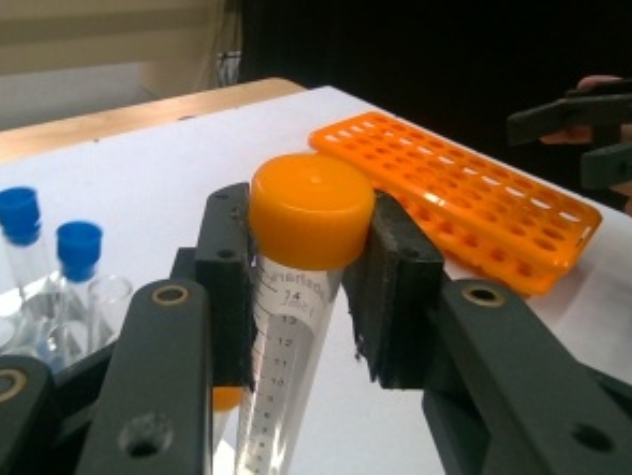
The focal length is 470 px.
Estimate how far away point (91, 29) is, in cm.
159.4
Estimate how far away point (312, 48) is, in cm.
150.7
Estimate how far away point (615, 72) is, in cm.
91.3
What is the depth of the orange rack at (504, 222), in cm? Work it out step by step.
Real size ~ 23.8 cm
Opposite edges: (320, 132), (575, 259)
Size in pixels = sqrt((575 - 320)**2 + (259 - 132)**2) = 285 px
Distance = focal length * real size / size in pixels = 470 * 23.8 / 285 = 39.2 cm
